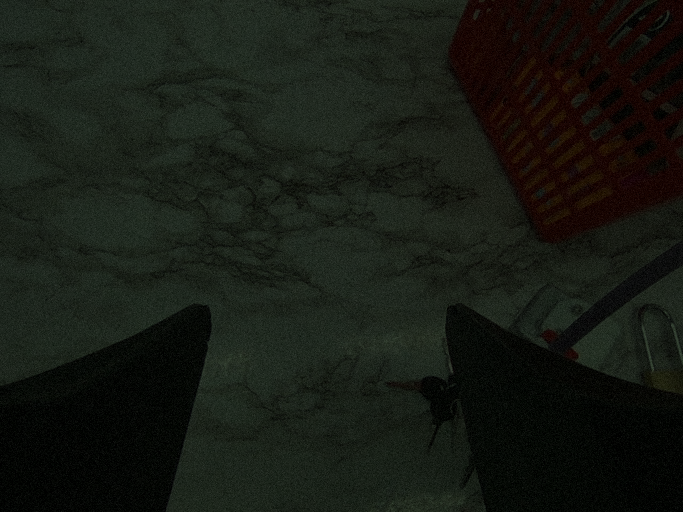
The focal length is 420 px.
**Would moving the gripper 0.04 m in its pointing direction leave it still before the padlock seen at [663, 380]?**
Yes.

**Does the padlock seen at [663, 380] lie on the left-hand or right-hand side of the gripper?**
Right.

